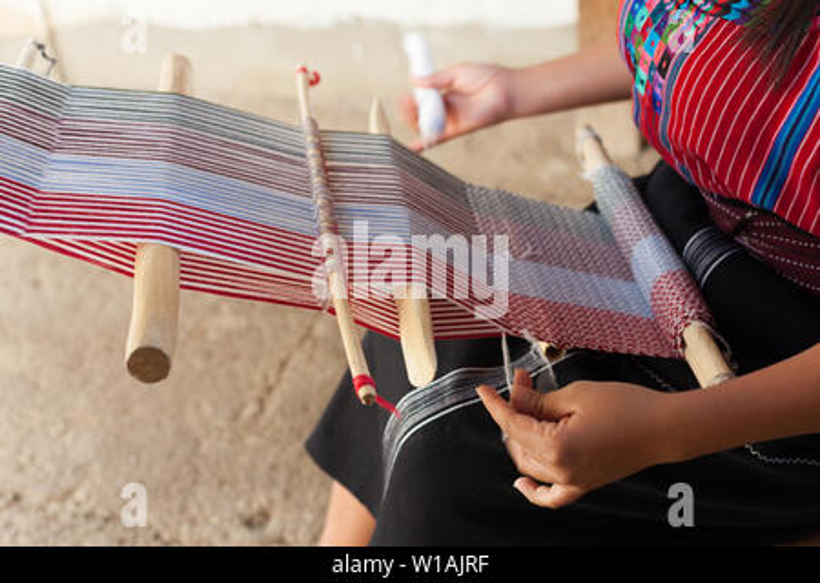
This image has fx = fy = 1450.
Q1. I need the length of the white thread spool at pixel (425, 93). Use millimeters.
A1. 115 mm

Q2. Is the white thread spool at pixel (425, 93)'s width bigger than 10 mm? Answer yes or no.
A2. Yes

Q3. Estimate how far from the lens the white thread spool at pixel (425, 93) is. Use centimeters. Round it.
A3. 151 cm

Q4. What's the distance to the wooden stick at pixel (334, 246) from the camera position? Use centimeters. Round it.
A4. 121 cm

